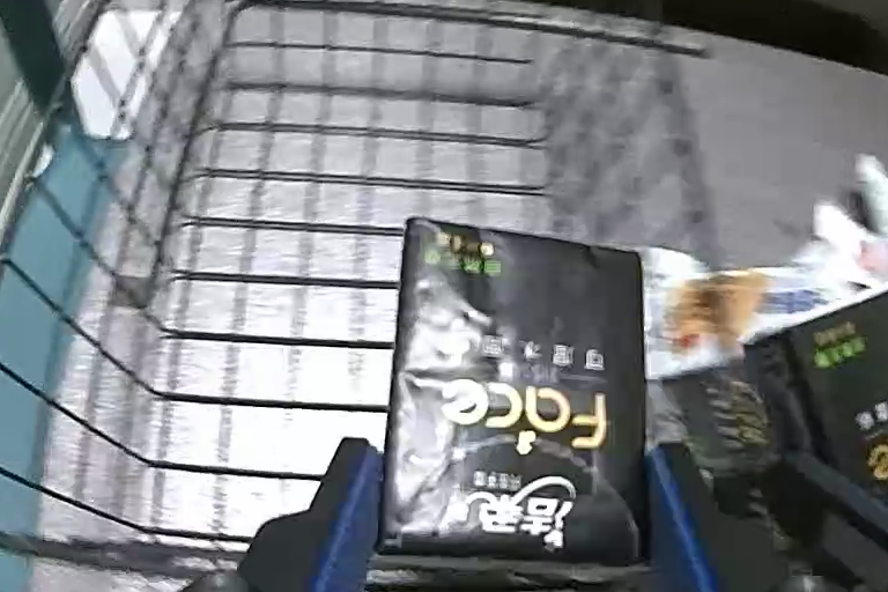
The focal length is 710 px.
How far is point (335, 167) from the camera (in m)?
0.367
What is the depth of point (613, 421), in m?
0.135
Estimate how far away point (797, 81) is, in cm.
48.6
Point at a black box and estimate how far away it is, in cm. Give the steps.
Pixel: (517, 359)
Edge pixels: (392, 385), (643, 399)
Size in pixels = √((643 − 392)² + (399 − 385)²) = 251 px
Actual size ≈ 4.9 cm
Depth = focal length × actual size ÷ size in pixels = 710 × 4.9 ÷ 251 = 13.9 cm
